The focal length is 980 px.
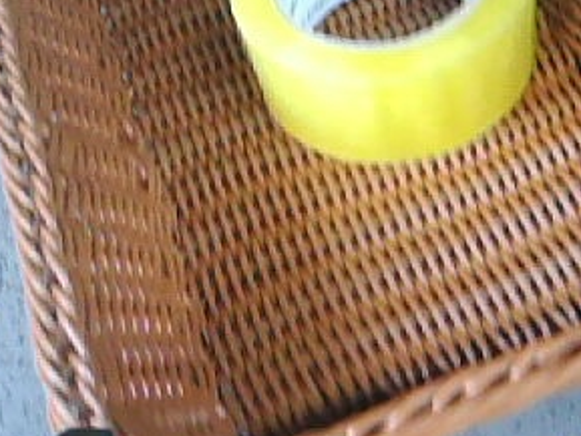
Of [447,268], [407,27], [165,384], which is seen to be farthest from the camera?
[407,27]

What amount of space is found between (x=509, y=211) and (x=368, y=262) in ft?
0.171

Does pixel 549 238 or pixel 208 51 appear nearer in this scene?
pixel 549 238

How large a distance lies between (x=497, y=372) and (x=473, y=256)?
0.086 m

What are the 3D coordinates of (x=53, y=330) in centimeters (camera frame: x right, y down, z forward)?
(-6.7, 3.2, 29.2)

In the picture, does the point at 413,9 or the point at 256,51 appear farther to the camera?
the point at 413,9

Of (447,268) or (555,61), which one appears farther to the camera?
(555,61)

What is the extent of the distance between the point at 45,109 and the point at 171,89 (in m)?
0.066

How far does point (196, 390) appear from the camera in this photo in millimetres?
318

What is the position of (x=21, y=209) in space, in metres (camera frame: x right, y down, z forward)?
(-0.083, -0.002, 0.320)

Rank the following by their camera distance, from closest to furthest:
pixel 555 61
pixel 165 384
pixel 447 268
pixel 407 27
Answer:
pixel 165 384, pixel 447 268, pixel 555 61, pixel 407 27

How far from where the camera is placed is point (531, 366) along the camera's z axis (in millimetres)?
249

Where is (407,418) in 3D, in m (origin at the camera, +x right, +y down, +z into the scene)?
(0.030, 0.052, 0.251)

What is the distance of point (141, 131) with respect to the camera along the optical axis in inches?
15.59

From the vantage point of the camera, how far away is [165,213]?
370 millimetres

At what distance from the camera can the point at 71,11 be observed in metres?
0.421

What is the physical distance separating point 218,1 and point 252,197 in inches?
4.12

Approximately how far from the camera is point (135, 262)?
0.339m

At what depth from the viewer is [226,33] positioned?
1.368 ft

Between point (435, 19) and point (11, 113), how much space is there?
16.7cm

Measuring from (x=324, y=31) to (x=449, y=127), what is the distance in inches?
3.34

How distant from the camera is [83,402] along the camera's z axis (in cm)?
27.7

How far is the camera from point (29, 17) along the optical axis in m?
0.394
